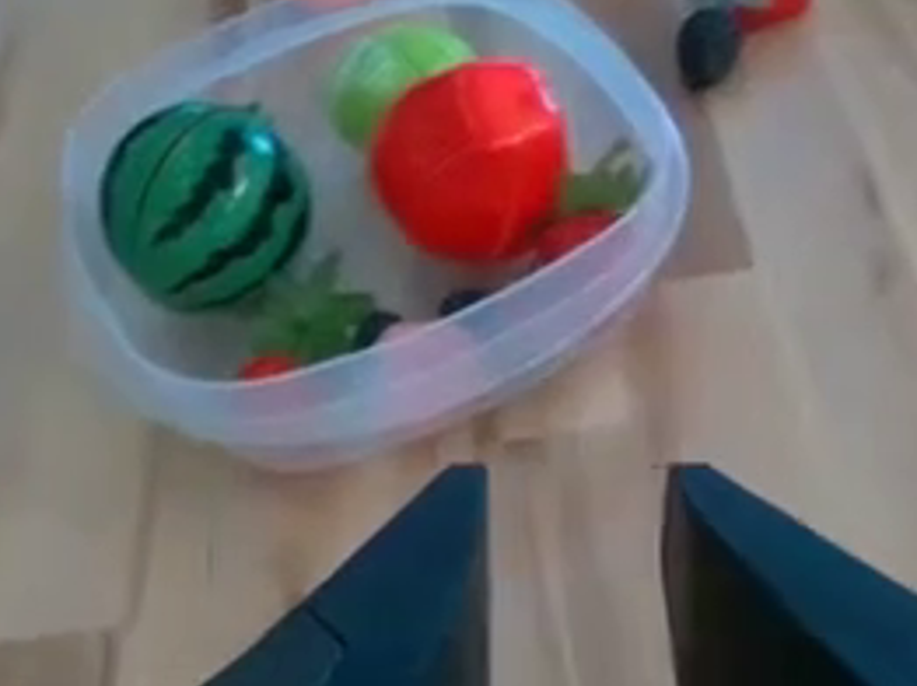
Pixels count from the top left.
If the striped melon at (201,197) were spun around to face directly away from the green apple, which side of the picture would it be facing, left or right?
left
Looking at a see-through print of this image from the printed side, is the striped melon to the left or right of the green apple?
left
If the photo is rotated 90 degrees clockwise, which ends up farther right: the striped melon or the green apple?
the green apple
